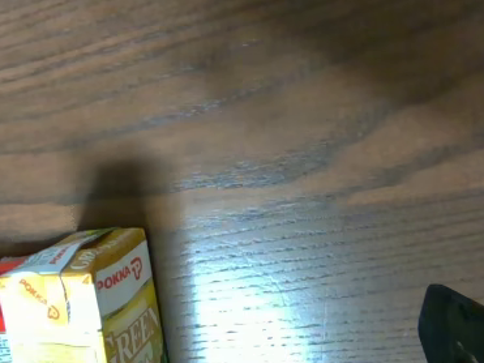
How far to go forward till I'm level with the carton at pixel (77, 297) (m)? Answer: 0.040 m more.
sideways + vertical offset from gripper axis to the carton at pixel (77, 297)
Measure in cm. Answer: Move the gripper 4.0 cm left and 2.5 cm down.
